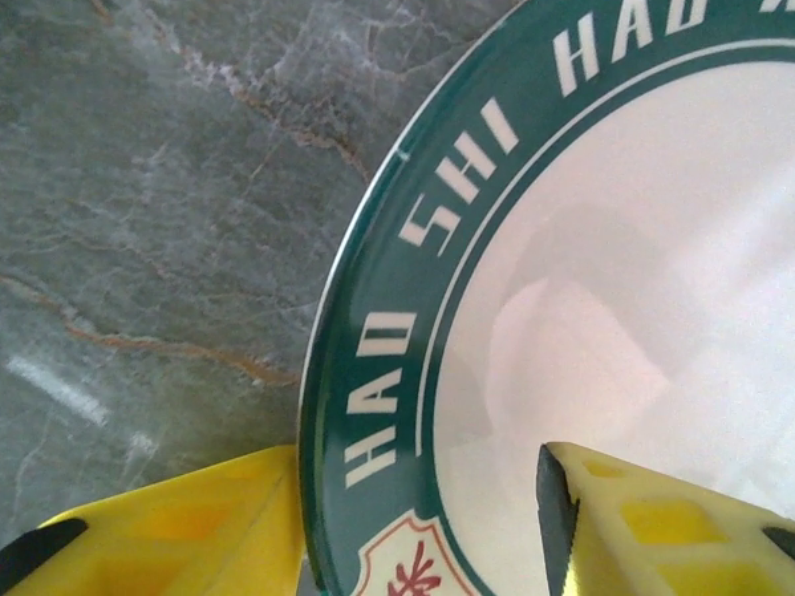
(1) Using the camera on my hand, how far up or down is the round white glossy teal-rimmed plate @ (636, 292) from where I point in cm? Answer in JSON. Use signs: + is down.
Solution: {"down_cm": -2.1}
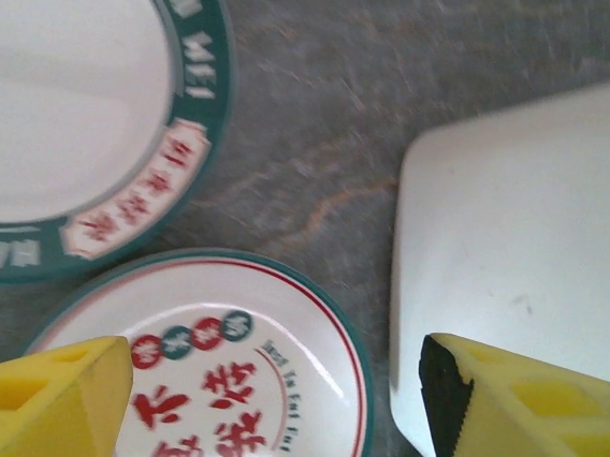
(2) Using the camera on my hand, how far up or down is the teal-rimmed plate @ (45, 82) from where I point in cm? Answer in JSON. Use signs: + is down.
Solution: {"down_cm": -4.0}
